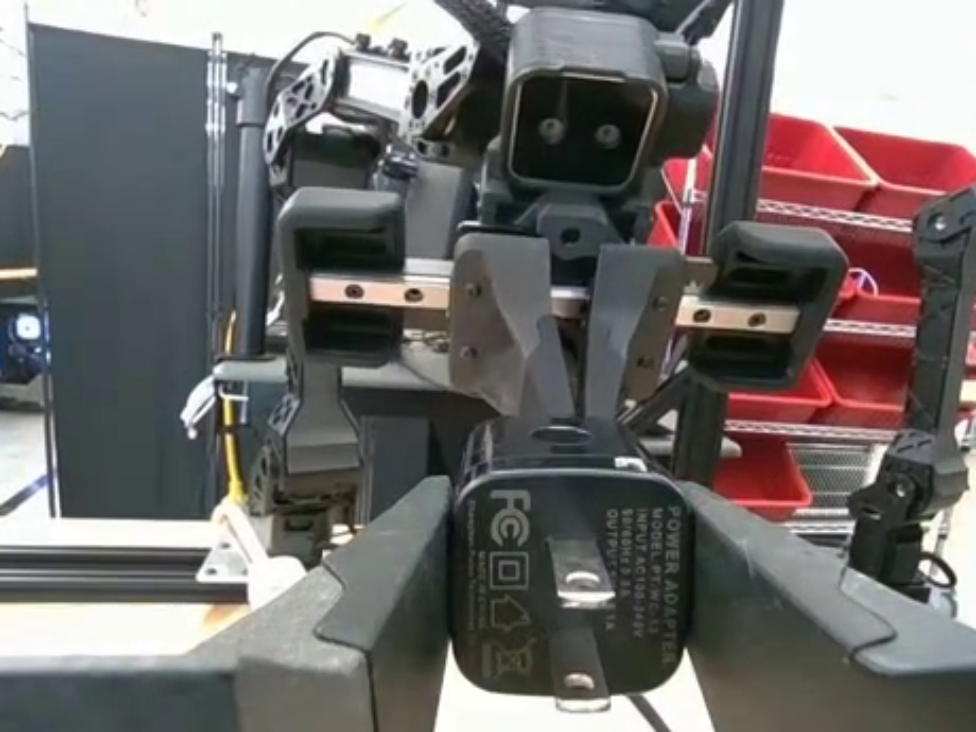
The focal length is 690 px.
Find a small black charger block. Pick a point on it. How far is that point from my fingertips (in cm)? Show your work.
Where the fingertips would meet: at (562, 508), depth: about 11.0 cm
Small black charger block: at (573, 531), depth: about 8.8 cm
Ahead = object depth - fingertip depth = 8.8 - 11.0 = -2.2 cm
Right of the fingertips: about 0.0 cm
Down from the fingertips: about -0.1 cm
Distance = sqrt(ahead^2 + right^2 + down^2) = sqrt((-2.2)^2 + 0.0^2 + (-0.1)^2) = 2.2 cm
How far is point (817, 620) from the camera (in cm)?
6.3
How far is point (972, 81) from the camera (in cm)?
322.6
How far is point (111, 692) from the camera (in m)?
0.035
